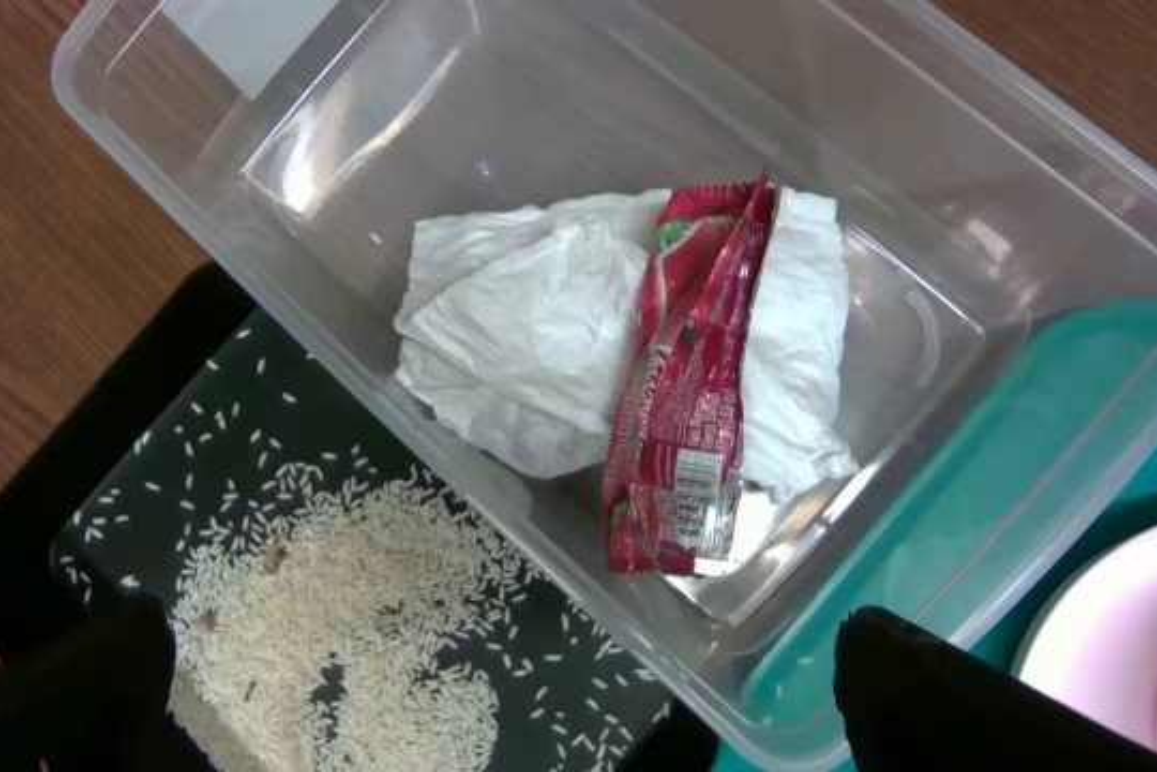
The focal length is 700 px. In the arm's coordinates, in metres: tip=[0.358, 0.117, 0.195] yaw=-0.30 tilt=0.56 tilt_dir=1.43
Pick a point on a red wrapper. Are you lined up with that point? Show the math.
Red wrapper: pixel (669, 490)
Spot straight below the gripper: (539, 544)
Error right in the picture ≈ 0.042 m
Error up in the picture ≈ 0.014 m
Picture right, in the arm's axes = (cos(yaw), sin(yaw)) = (cos(-0.30), sin(-0.30)) = (0.955, -0.296)
Picture up, in the arm's axes = (-sin(yaw), cos(yaw)) = (0.296, 0.955)
Move = error right * picture right + error up * picture up = 0.042 * (0.955, -0.296) + 0.014 * (0.296, 0.955) = (0.044, 0.001) m
Goal = tip + move = (0.358, 0.117) + (0.044, 0.001) = (0.402, 0.118) m
Distance to move = sqrt(0.044^2 + 0.001^2) = 0.044 m
Lined up (within 0.02 m)? 0.044 >= 0.02, so no
